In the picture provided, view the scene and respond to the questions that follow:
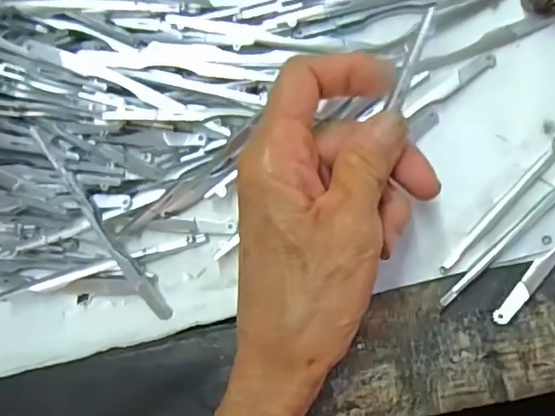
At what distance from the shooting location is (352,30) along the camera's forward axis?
0.261m

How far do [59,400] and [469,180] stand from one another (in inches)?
8.30

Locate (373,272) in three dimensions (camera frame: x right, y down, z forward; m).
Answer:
(0.032, 0.021, 0.183)

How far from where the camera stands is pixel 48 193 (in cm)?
25.5

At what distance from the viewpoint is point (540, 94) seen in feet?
0.822

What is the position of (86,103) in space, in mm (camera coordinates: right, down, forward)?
(-89, -49, 259)

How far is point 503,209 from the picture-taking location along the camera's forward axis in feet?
0.806

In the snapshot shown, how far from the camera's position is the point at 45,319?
0.263 meters

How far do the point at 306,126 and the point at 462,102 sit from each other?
99 mm

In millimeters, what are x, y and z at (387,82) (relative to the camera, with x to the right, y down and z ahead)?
(42, -48, 213)

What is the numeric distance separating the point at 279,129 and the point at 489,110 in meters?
0.117

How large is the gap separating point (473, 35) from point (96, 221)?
193 millimetres

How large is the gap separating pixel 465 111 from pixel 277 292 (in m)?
0.134

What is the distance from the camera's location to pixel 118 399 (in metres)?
0.245

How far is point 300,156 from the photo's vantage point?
0.610 ft

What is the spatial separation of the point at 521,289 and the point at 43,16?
9.97 inches

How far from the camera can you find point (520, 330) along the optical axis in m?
0.243

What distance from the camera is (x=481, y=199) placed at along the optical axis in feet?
0.814
